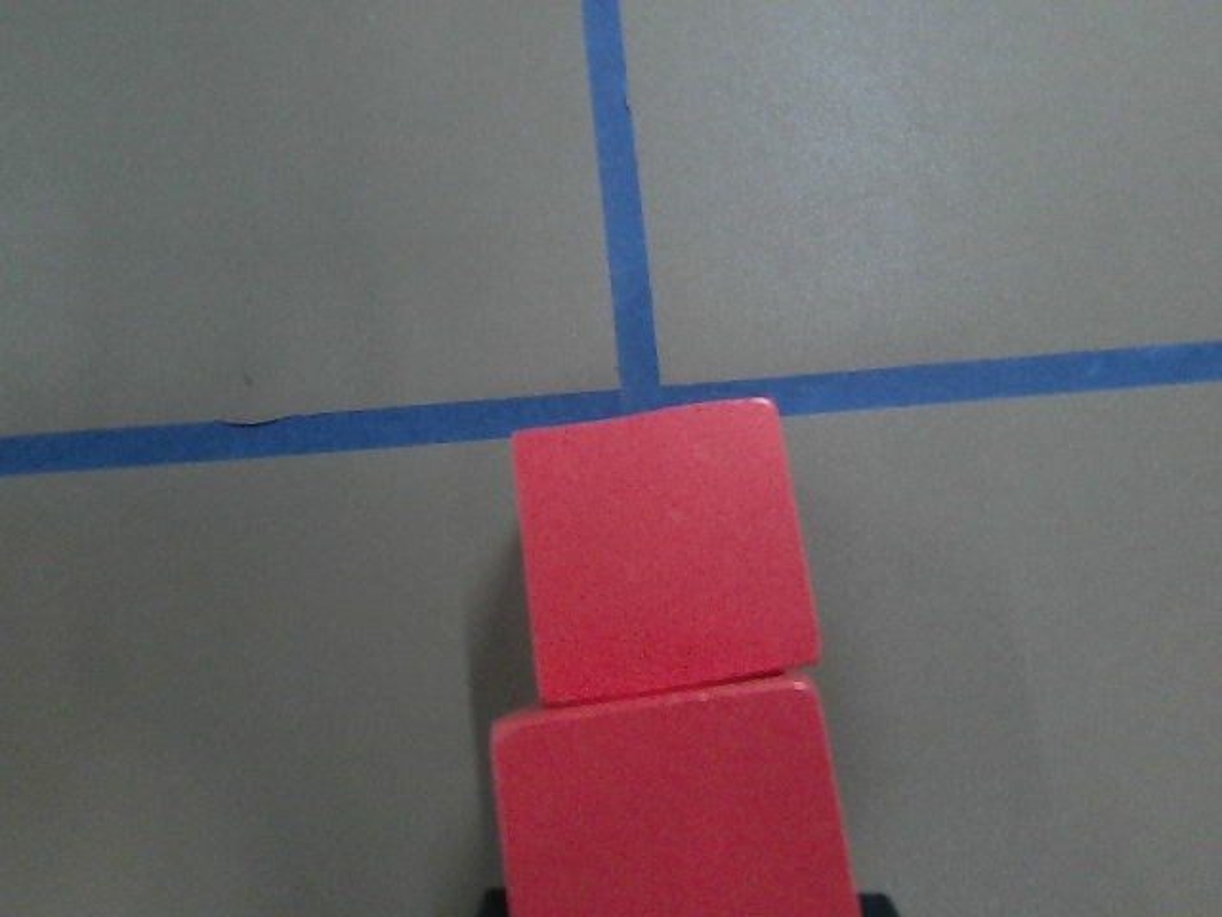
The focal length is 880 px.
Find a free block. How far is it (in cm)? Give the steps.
Position in the image: (661, 556)
Opposite edges: (525, 572), (801, 529)
Span in the image = √((801 − 525)² + (572 − 529)²) = 279 px
Physical span ≈ 5.0 cm
Depth = focal length × physical span / span in the image = 880 × 5.0 / 279 = 15.8 cm
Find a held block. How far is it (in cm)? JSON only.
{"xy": [661, 803], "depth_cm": 13.7}
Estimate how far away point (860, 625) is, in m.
0.204
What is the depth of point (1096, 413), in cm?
21.2
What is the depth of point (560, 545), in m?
0.160
